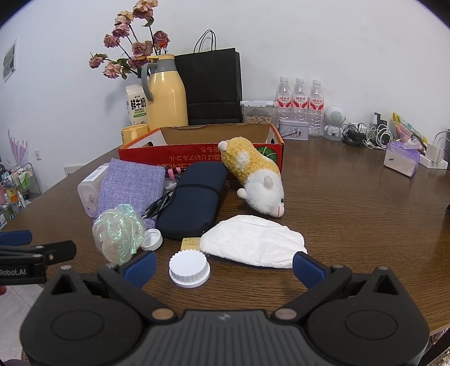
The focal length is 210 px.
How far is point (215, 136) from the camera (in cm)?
57.1
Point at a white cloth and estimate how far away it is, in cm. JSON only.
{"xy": [247, 239], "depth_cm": 22.2}
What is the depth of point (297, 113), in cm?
69.3
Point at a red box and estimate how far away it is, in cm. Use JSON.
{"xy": [172, 146], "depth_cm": 36.7}
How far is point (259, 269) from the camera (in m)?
0.204
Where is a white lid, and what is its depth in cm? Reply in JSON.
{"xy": [189, 270], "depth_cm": 18.9}
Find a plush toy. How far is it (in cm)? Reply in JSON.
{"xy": [260, 177], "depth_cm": 27.1}
